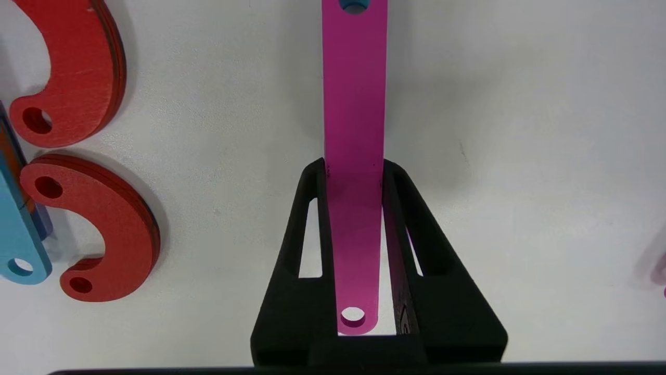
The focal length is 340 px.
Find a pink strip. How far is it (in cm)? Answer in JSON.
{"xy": [352, 32], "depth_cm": 9.7}
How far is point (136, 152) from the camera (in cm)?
13.2
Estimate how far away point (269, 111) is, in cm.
12.5
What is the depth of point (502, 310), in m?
0.172
